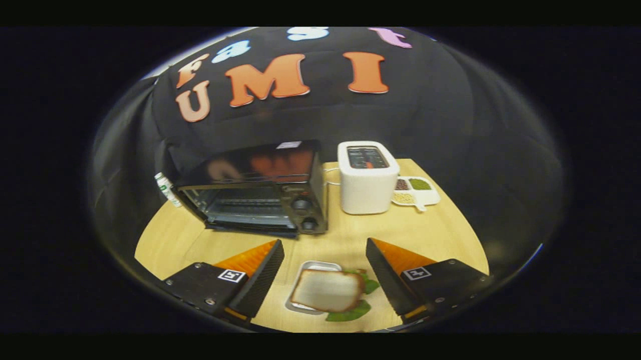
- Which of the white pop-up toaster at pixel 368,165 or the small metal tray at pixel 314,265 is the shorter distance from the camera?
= small metal tray
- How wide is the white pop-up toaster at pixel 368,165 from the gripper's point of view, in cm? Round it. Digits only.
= 12
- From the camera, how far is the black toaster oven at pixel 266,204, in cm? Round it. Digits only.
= 42
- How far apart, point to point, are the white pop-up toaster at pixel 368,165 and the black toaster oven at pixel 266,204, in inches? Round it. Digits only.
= 11
